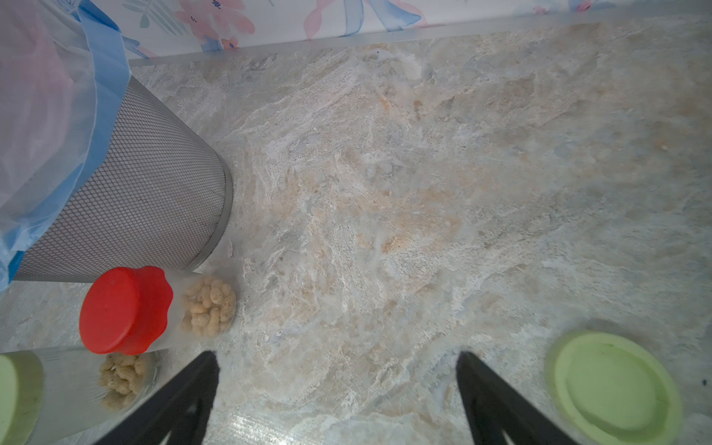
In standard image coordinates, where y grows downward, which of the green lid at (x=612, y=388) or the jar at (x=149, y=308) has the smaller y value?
The jar
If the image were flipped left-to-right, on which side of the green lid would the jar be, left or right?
Right
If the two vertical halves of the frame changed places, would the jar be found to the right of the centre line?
Yes
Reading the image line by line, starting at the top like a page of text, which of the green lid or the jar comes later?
The green lid
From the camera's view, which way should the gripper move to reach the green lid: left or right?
Right
